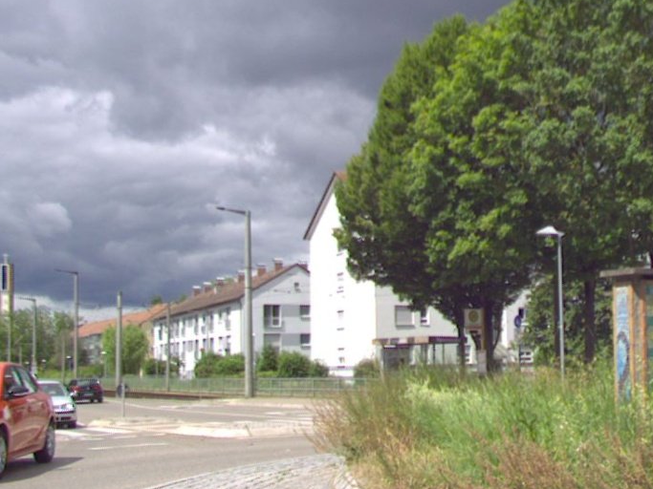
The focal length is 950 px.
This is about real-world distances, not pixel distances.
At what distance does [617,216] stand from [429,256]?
6.39 metres

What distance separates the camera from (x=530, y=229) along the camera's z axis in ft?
108

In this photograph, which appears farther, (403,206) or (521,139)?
(403,206)

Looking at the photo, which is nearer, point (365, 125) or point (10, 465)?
point (10, 465)

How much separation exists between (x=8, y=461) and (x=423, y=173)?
20.4 metres

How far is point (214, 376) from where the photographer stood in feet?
254

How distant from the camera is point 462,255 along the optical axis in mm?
29890

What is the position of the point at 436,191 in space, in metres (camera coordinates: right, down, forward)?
(3.73, -1.72, 31.76)

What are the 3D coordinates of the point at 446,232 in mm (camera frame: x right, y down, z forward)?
(3924, -383, 30647)

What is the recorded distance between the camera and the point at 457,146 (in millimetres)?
30100

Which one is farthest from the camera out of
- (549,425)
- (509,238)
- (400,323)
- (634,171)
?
(400,323)

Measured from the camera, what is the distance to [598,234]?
31.0 metres

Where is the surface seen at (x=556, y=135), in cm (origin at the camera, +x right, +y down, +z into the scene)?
(662, -304, 2684)

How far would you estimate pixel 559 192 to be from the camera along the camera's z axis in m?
28.1

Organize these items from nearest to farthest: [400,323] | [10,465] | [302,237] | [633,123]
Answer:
[10,465] < [633,123] < [400,323] < [302,237]

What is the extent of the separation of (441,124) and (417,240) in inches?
248

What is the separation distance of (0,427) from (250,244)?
3717 cm

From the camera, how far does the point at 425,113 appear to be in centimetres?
3309

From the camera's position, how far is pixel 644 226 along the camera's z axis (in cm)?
2927

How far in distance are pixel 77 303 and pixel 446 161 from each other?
53294mm

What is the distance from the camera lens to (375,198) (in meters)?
35.8

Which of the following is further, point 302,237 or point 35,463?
point 302,237

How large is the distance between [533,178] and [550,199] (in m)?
1.20
